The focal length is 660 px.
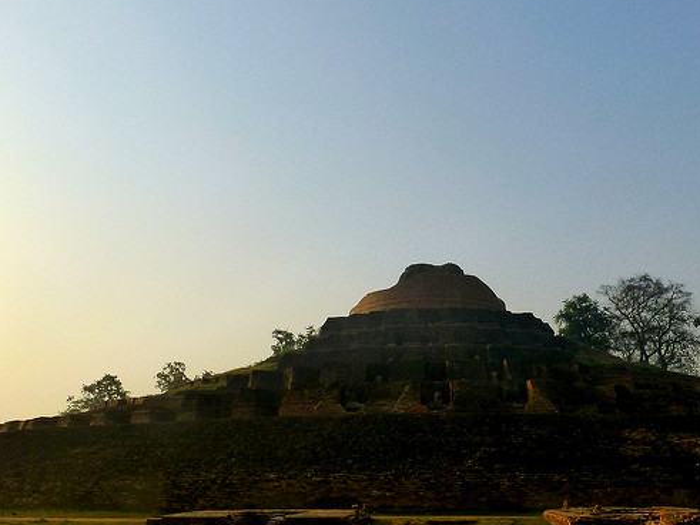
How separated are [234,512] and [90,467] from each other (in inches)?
461

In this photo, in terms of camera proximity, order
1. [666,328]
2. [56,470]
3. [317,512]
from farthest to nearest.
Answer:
[666,328] > [56,470] > [317,512]

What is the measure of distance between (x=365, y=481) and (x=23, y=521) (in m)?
9.46

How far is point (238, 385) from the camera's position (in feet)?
118

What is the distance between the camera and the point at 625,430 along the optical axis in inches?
870

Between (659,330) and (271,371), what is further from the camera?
(659,330)

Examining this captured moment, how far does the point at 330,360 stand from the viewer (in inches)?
1460

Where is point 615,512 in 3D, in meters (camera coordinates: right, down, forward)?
(5.92, 5.60, 14.41)

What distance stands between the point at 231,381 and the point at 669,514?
26537 mm

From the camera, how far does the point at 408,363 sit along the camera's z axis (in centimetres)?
3188

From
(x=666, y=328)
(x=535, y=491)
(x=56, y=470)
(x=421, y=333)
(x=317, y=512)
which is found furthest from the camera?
(x=666, y=328)

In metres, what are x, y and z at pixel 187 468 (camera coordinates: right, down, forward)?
(-5.40, 6.90, 22.34)

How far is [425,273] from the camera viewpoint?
1857 inches

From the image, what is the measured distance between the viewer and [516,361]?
107 feet

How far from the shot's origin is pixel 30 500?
22.9m

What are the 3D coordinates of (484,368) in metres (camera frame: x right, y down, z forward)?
(6.47, 5.16, 31.37)

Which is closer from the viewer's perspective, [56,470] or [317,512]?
[317,512]

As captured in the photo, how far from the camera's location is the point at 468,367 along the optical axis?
31071 mm

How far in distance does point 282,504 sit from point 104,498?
6.33 meters

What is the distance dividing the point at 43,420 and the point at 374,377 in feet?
50.0

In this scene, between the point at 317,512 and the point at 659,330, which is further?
the point at 659,330

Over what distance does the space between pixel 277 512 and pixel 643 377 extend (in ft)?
72.3

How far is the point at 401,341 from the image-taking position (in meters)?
39.4
